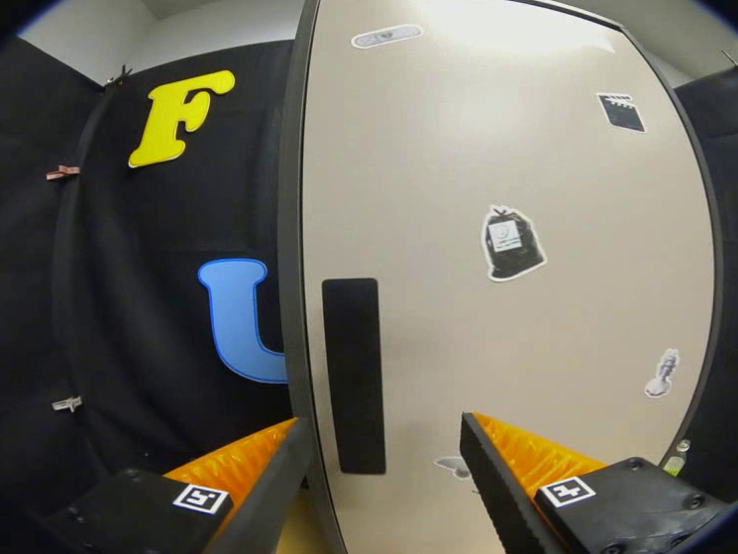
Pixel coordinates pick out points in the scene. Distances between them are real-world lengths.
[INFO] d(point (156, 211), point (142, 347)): 368mm.
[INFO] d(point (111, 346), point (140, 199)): 420mm.
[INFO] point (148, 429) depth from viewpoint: 606mm.
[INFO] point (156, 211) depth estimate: 636mm.
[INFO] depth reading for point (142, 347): 620mm.
